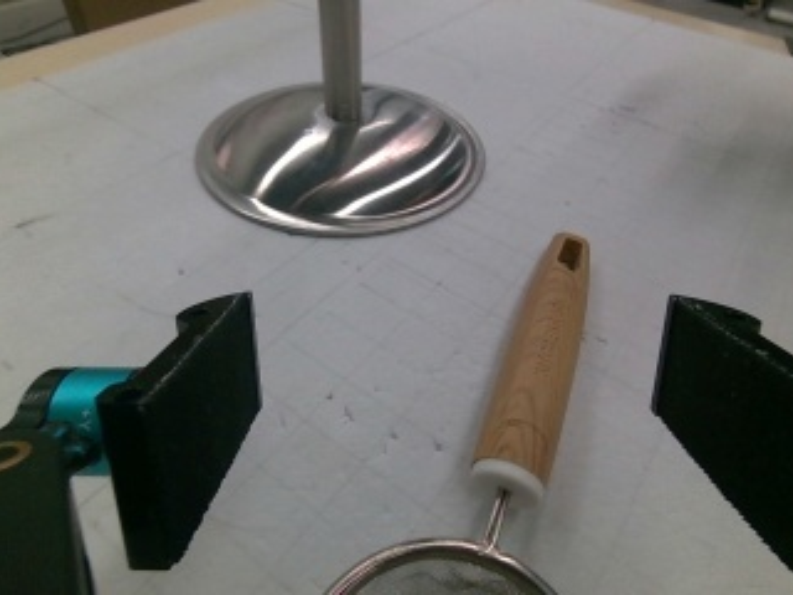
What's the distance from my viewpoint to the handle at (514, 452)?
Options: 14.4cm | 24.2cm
14.4cm
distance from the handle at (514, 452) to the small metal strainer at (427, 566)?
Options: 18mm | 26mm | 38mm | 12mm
38mm
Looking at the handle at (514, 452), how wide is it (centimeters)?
2.2cm.
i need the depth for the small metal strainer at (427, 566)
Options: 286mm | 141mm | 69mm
141mm
